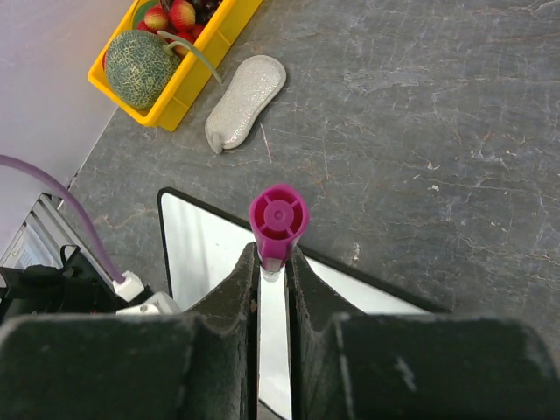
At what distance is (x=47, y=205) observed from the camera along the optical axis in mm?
703

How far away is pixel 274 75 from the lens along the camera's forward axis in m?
0.49

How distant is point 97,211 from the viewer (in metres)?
0.62

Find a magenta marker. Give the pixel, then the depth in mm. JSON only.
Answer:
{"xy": [278, 221], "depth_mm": 78}

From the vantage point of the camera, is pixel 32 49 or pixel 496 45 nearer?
pixel 496 45

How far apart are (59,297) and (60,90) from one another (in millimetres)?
417

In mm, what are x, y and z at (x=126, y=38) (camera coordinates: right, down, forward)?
(-224, -252, 498)

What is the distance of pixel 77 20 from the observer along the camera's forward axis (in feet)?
2.06

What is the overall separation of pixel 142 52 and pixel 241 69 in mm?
145

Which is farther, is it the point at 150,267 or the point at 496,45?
the point at 150,267

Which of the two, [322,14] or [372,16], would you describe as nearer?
[372,16]

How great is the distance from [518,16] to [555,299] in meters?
0.30

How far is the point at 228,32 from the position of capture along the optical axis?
54.3cm

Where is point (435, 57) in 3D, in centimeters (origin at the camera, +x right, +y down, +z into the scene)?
(18.4, -18.0, 39.8)

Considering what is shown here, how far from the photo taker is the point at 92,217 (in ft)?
2.04

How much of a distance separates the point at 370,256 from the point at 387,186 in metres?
0.08

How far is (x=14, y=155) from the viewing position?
661 mm

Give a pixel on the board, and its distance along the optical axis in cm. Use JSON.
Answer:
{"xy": [197, 249], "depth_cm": 48.5}

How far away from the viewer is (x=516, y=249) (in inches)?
12.29
